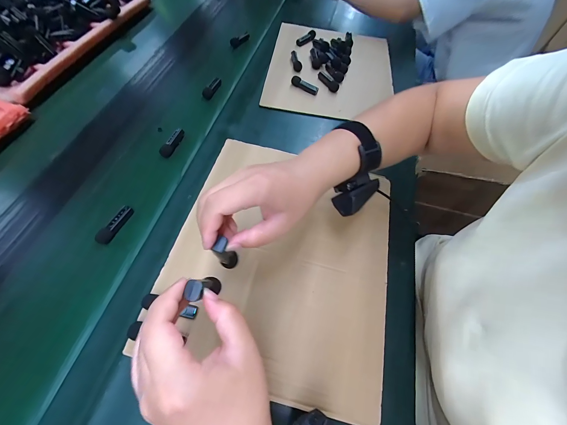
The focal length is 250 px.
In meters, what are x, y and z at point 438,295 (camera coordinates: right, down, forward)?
(0.183, 0.097, 0.293)

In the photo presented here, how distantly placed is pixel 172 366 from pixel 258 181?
13.8cm

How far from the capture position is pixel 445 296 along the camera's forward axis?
0.908 ft

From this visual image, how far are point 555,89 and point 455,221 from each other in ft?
1.929

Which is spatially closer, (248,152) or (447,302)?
(447,302)

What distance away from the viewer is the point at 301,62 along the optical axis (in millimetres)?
598

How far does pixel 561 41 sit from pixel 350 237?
207.7 centimetres

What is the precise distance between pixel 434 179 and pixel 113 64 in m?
0.865

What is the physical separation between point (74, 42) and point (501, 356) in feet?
3.063

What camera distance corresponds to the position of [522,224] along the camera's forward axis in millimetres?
210

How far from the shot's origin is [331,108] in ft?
1.757

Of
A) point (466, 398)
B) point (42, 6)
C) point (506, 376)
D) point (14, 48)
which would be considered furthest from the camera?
point (42, 6)

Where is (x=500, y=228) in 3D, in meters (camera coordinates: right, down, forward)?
(0.196, 0.015, 0.224)

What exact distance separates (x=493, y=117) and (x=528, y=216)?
0.097m

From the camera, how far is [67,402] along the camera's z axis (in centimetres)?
27.2

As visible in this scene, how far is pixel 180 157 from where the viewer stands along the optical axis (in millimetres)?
475

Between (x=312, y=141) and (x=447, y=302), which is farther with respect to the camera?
(x=312, y=141)

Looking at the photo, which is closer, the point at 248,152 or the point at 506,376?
the point at 506,376

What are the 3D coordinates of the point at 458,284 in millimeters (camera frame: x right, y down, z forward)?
(181, 75, 258)

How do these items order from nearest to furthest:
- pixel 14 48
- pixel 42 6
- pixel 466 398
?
pixel 466 398 < pixel 14 48 < pixel 42 6

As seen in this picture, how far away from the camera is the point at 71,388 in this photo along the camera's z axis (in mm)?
277

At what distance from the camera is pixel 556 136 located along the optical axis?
0.195 m

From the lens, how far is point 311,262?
0.349 metres
